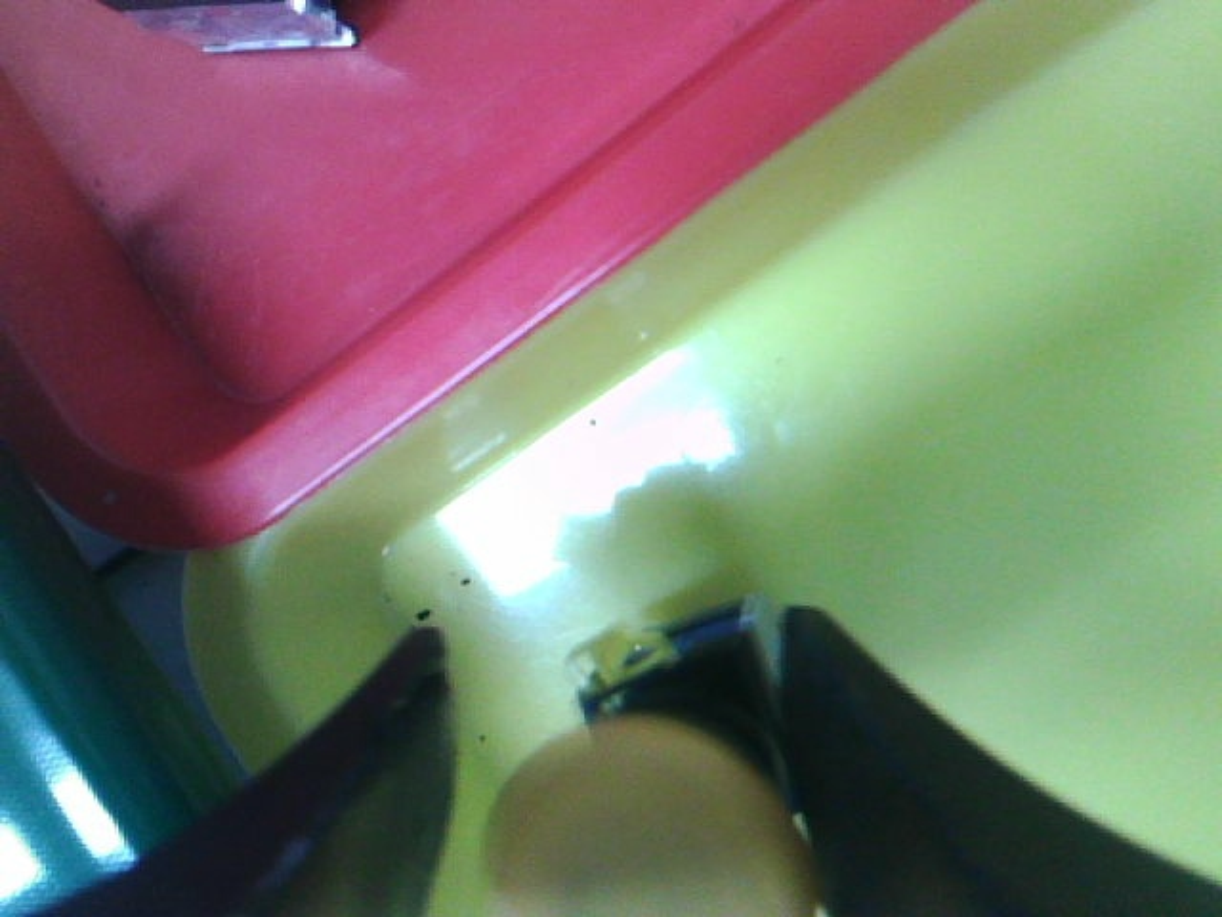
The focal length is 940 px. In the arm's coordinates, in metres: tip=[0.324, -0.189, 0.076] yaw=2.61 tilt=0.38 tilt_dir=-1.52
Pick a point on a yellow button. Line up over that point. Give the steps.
Yellow button: pixel (652, 822)
Spot straight below the gripper: (629, 694)
Gap right in the image ~ 0.005 m
Gap up in the image ~ -0.007 m
Image right, in the arm's axes = (cos(yaw), sin(yaw)) = (cos(2.61), sin(2.61)) = (-0.862, 0.507)
Image up, in the arm's axes = (-sin(yaw), cos(yaw)) = (-0.507, -0.862)
Move = gap right * image right + gap up * image up = 0.005 * (-0.862, 0.507) + (-0.007) * (-0.507, -0.862) = (-0.001, 0.009) m
Target = tip + move = (0.324, -0.189) + (-0.001, 0.009) = (0.323, -0.180) m
Distance to move = sqrt((-0.001)**2 + 0.009**2) = 0.009 m
Lined up already (within 0.02 m)? 0.009 < 0.02, so yes
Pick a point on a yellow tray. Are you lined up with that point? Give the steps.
Yellow tray: pixel (953, 344)
Spot straight below the gripper: (629, 694)
Gap right in the image ~ 0.045 m
Gap up in the image ~ 0.045 m
Image right, in the arm's axes = (cos(yaw), sin(yaw)) = (cos(2.61), sin(2.61)) = (-0.862, 0.507)
Image up, in the arm's axes = (-sin(yaw), cos(yaw)) = (-0.507, -0.862)
Move = gap right * image right + gap up * image up = 0.045 * (-0.862, 0.507) + 0.045 * (-0.507, -0.862) = (-0.062, -0.016) m
Target = tip + move = (0.324, -0.189) + (-0.062, -0.016) = (0.262, -0.205) m
Distance to move = sqrt((-0.062)**2 + (-0.016)**2) = 0.064 m
Lined up (within 0.02 m)? 0.064 >= 0.02, so no
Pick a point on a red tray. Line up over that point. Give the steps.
Red tray: pixel (421, 191)
Spot straight below the gripper: (629, 694)
Gap right in the image ~ -0.051 m
Gap up in the image ~ 0.078 m
Image right, in the arm's axes = (cos(yaw), sin(yaw)) = (cos(2.61), sin(2.61)) = (-0.862, 0.507)
Image up, in the arm's axes = (-sin(yaw), cos(yaw)) = (-0.507, -0.862)
Move = gap right * image right + gap up * image up = -0.051 * (-0.862, 0.507) + 0.078 * (-0.507, -0.862) = (0.004, -0.093) m
Target = tip + move = (0.324, -0.189) + (0.004, -0.093) = (0.328, -0.282) m
Distance to move = sqrt(0.004**2 + (-0.093)**2) = 0.093 m
Lined up already (within 0.02 m)? 0.093 >= 0.02, so no
